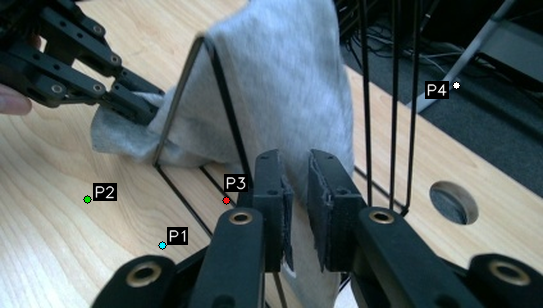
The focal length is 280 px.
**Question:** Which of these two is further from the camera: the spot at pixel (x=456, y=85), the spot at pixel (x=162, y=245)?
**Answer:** The spot at pixel (x=456, y=85) is further.

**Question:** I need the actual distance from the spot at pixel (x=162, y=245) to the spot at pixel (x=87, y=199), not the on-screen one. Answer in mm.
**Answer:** I'd say 80 millimetres.

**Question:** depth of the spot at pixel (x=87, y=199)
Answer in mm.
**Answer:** It's 240 millimetres away.

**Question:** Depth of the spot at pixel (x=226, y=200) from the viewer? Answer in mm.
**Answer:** Around 254 millimetres.

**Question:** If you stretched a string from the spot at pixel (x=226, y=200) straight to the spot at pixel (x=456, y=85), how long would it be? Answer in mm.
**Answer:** Roughly 1718 millimetres.

